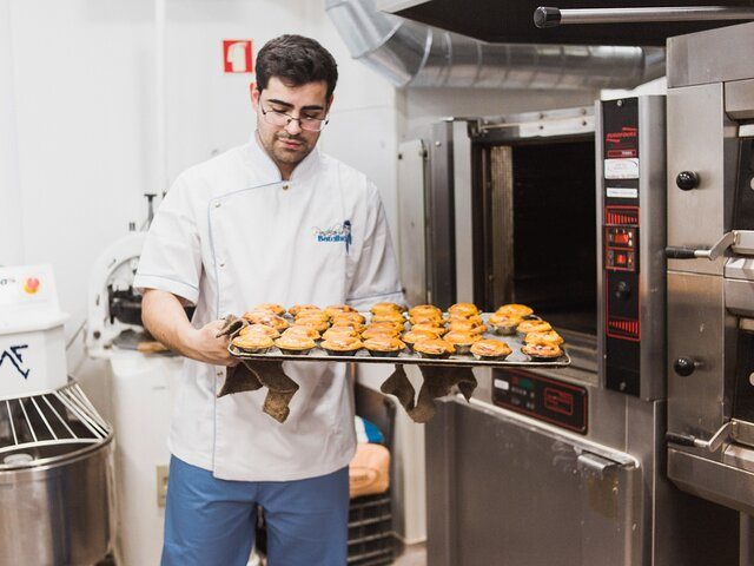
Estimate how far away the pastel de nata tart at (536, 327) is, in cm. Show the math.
Edge pixels: (516, 330), (551, 326)
Actual span ≈ 7.3 cm
Span in the image = √((551 - 516)² + (330 - 326)²) = 35 px
Focal length ≈ 820 px
Distance from the camera = focal length · actual span / span in the image = 820 · 7.3 / 35 = 171.0 cm
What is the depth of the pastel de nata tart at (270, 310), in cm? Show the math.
Edge pixels: (251, 308), (285, 312)
Actual span ≈ 7.4 cm
Span in the image = √((285 - 251)² + (312 - 308)²) = 34 px
Distance from the camera = focal length · actual span / span in the image = 820 · 7.4 / 34 = 178.5 cm
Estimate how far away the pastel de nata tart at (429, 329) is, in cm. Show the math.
Edge pixels: (411, 325), (446, 331)
Actual span ≈ 7.4 cm
Span in the image = √((446 - 411)² + (331 - 325)²) = 36 px
Distance from the camera = focal length · actual span / span in the image = 820 · 7.4 / 36 = 168.6 cm
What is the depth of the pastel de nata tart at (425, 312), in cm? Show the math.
Edge pixels: (408, 310), (442, 312)
Actual span ≈ 7.8 cm
Span in the image = √((442 - 408)² + (312 - 310)²) = 34 px
Distance from the camera = focal length · actual span / span in the image = 820 · 7.8 / 34 = 188.1 cm
